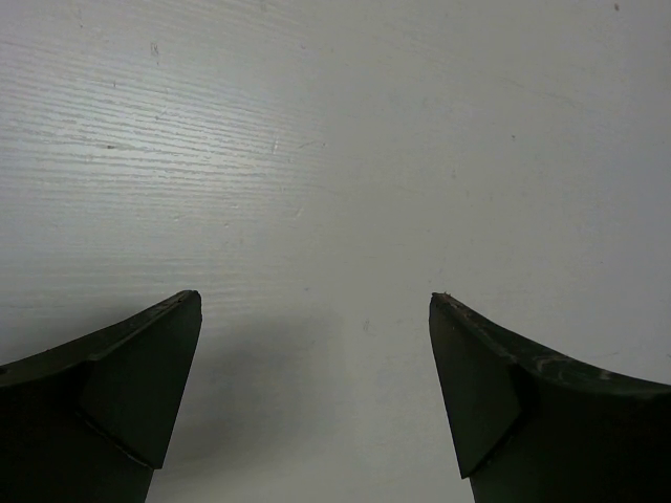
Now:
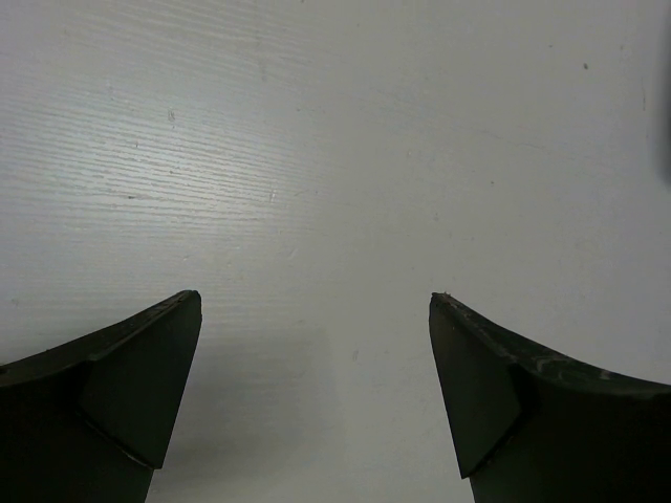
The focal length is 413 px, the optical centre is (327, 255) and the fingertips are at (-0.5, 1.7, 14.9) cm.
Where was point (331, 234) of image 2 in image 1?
[340, 192]
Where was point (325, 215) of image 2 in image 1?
[333, 170]
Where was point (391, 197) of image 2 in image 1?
[405, 151]
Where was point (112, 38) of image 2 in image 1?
out of view
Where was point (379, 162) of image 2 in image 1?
[392, 111]
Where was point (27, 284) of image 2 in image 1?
out of view
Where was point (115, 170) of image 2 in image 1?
[90, 114]
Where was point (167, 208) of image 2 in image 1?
[153, 160]
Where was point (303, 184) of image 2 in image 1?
[309, 134]
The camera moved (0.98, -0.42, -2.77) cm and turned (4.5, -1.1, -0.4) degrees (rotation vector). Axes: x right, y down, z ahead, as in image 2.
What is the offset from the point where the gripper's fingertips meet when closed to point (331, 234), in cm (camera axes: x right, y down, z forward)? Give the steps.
Match in image 1: (340, 192)
Lens distortion: small
Without the rotation = (340, 192) rotated by (-4.5, 1.1, 0.4) degrees = (348, 225)
Parallax in x = 348 - 331 = 17 px
Pixels from centre = 348 - 327 = 21 px
Depth = (focal length · move right - pixels from centre · move ahead) / parallax = (413 · 0.98 - 21 · (-2.77)) / 17 = (404.74 - (-58.17)) / 17 = 462.91 / 17 = 27.2 cm
Right of the camera = (x - centre x) · depth / focal length = (331 - 327) · 27.2 / 413 = 0.3 cm
Down from the camera = (y - centre y) · depth / focal length = (234 - 255) · 27.2 / 413 = -1.4 cm
From the fingertips = (right, down, depth) - fingertips = (0.3, -1.4, 27.2) - (-0.5, 1.7, 14.9) = (0.8, -3.1, 12.3) cm
Would closing now pinch that exact spot? no
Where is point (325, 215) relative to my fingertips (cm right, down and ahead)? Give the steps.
Match in image 1: (333, 170)
Lens distortion: small
Without the rotation = (333, 170) rotated by (-4.5, 1.1, 0.4) degrees = (341, 203)
Parallax in x = 341 - 325 = 16 px
Pixels from centre = 341 - 327 = 14 px
Depth = (focal length · move right - pixels from centre · move ahead) / parallax = (413 · 0.98 - 14 · (-2.77)) / 16 = (404.74 - (-38.78)) / 16 = 443.52 / 16 = 27.7 cm
Right of the camera = (x - centre x) · depth / focal length = (325 - 327) · 27.7 / 413 = -0.1 cm
Down from the camera = (y - centre y) · depth / focal length = (215 - 255) · 27.7 / 413 = -2.7 cm
From the fingertips = (right, down, depth) - fingertips = (-0.1, -2.7, 27.7) - (-0.5, 1.7, 14.9) = (0.4, -4.4, 12.8) cm
Would closing now pinch that exact spot? no
